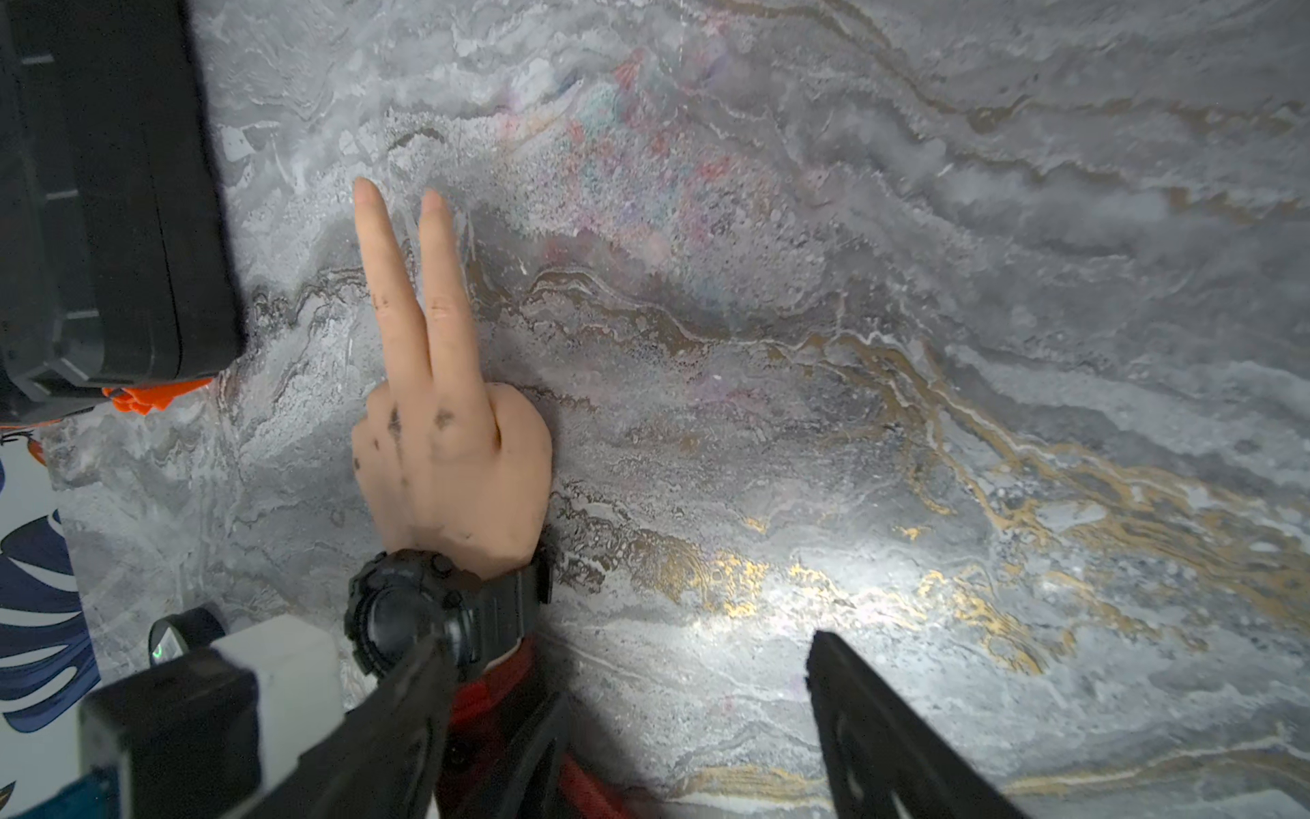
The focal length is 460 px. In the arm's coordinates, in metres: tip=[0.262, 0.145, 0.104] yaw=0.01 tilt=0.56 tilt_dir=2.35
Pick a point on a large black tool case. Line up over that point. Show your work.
Large black tool case: at (116, 285)
Going straight down, the gripper lands at: (737, 518)
Offset right in the image: about -0.332 m
Offset up in the image: about 0.097 m
Image right, in the arm's axes = (cos(yaw), sin(yaw)) = (cos(0.01), sin(0.01)) = (1.000, 0.010)
Image up, in the arm's axes = (-sin(yaw), cos(yaw)) = (-0.010, 1.000)
Move = offset right * image right + offset up * image up = -0.332 * (1.000, 0.010) + 0.097 * (-0.010, 1.000) = (-0.333, 0.094) m
New position = tip + move = (0.262, 0.145) + (-0.333, 0.094) = (-0.071, 0.239) m
Distance to move = sqrt((-0.333)^2 + 0.094^2) = 0.346 m
Lined up to begin with (within 0.02 m)? 0.346 >= 0.02, so no
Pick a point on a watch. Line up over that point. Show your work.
Watch: at (411, 595)
Going straight down, the gripper lands at: (737, 518)
Offset right in the image: about -0.112 m
Offset up in the image: about -0.026 m
Image right, in the arm's axes = (cos(yaw), sin(yaw)) = (cos(0.01), sin(0.01)) = (1.000, 0.010)
Image up, in the arm's axes = (-sin(yaw), cos(yaw)) = (-0.010, 1.000)
Move = offset right * image right + offset up * image up = -0.112 * (1.000, 0.010) + (-0.026) * (-0.010, 1.000) = (-0.112, -0.027) m
New position = tip + move = (0.262, 0.145) + (-0.112, -0.027) = (0.150, 0.118) m
Distance to move = sqrt((-0.112)^2 + (-0.027)^2) = 0.115 m
Lined up to begin with (within 0.02 m)? 0.115 >= 0.02, so no
